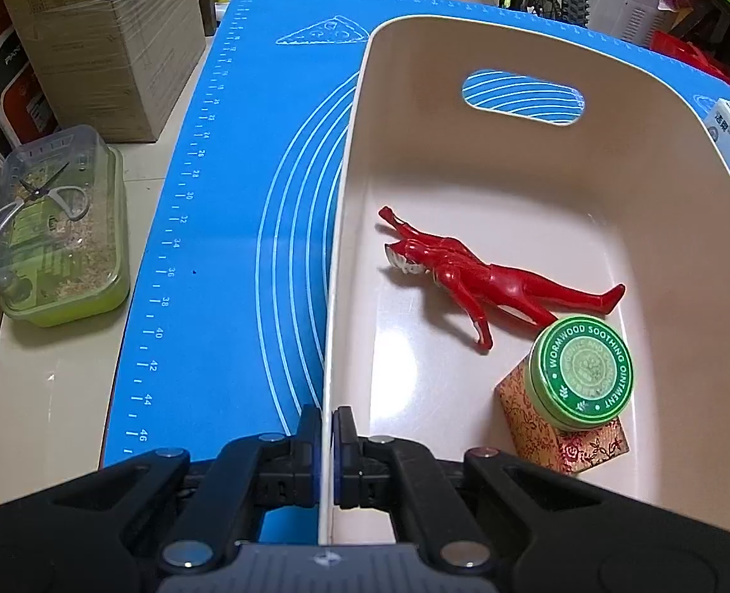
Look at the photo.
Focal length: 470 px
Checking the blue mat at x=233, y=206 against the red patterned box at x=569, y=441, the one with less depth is the red patterned box.
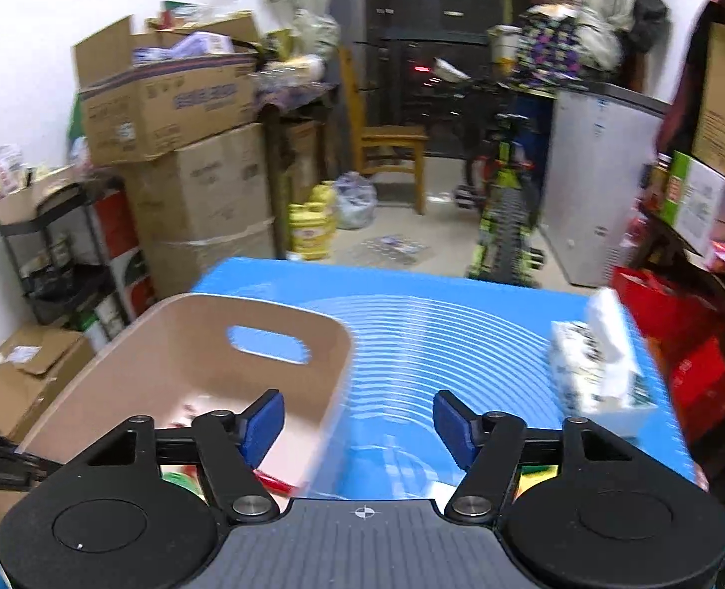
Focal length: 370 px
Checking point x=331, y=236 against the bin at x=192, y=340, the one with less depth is the bin at x=192, y=340.
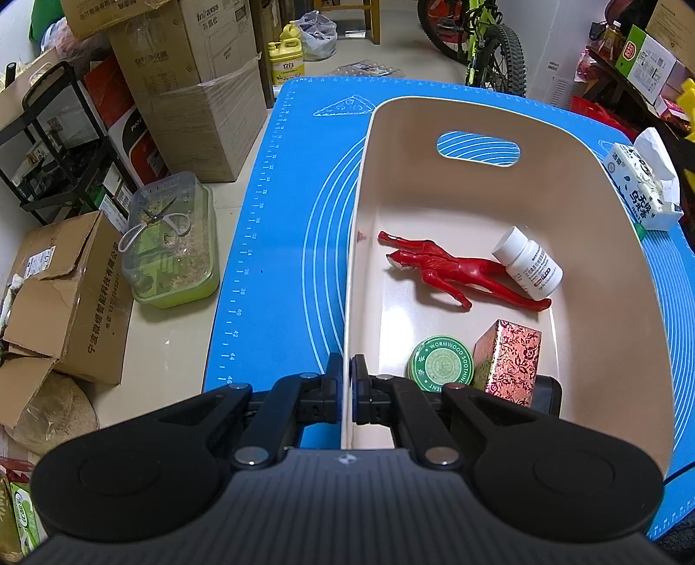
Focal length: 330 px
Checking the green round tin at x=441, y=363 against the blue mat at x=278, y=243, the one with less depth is the green round tin.
